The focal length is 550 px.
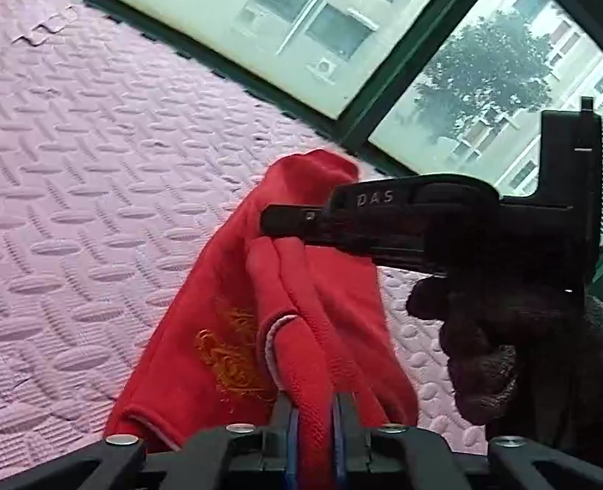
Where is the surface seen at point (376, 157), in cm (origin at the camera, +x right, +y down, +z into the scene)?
(11.8, -13.9, 85.0)

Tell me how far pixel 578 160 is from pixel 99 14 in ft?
2.108

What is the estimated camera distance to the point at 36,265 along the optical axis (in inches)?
11.17

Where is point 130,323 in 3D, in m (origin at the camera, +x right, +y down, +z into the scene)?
(-0.097, 0.043, 0.297)

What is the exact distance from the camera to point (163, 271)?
34.9 centimetres

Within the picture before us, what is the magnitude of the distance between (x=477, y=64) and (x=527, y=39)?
93 mm

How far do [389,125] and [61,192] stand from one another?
60.5 cm

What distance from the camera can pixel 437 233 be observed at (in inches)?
9.61

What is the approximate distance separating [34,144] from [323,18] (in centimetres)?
51.3

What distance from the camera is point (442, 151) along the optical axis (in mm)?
882

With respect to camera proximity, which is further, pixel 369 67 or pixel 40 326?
pixel 369 67

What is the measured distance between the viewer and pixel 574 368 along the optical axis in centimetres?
22.5

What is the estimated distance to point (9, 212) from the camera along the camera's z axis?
0.301 meters

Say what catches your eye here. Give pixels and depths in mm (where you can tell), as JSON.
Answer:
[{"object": "pink foam mat", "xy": [56, 197], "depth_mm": 340}, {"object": "red garment", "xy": [239, 329]}]

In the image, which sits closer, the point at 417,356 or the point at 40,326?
the point at 40,326

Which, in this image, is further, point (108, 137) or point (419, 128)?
point (419, 128)

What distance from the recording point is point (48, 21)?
54.4cm

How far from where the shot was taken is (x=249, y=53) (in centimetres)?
77.2
